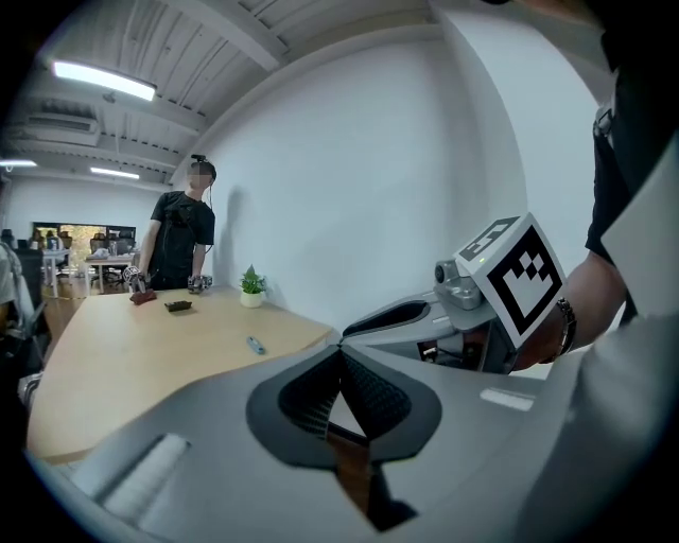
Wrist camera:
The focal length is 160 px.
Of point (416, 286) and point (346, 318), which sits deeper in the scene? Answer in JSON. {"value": "point (346, 318)"}
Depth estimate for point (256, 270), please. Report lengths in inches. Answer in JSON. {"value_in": 37.4}
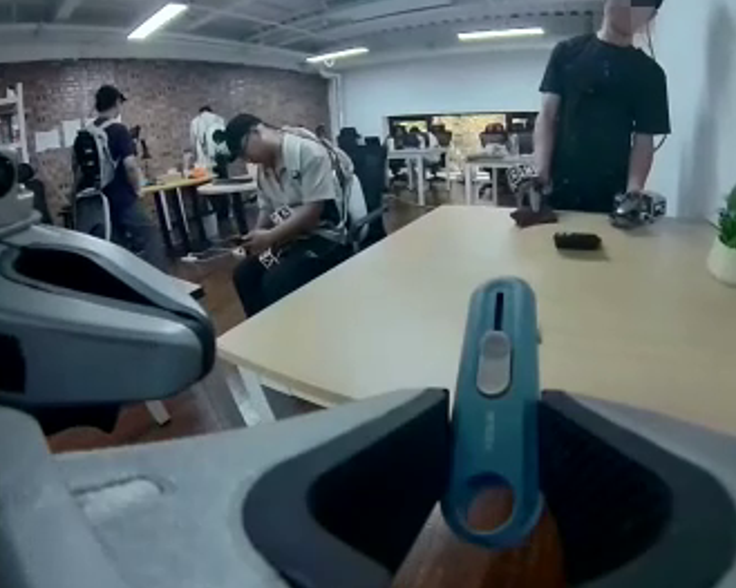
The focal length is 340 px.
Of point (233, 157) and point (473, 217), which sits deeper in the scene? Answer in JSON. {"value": "point (233, 157)"}
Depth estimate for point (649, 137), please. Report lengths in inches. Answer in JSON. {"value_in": 31.3}
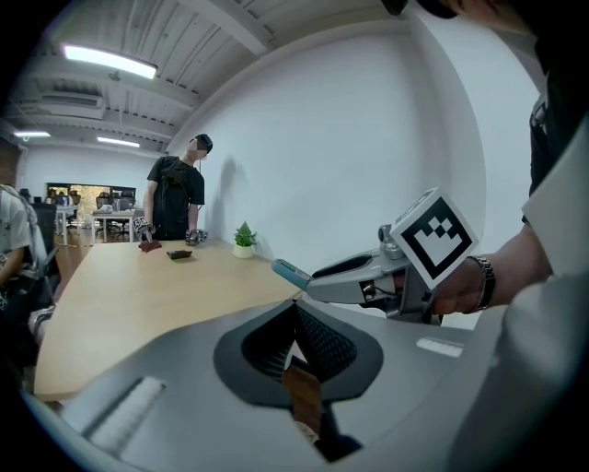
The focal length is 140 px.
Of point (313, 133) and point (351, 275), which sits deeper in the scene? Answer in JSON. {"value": "point (313, 133)"}
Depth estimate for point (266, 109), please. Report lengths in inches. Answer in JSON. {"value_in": 35.1}
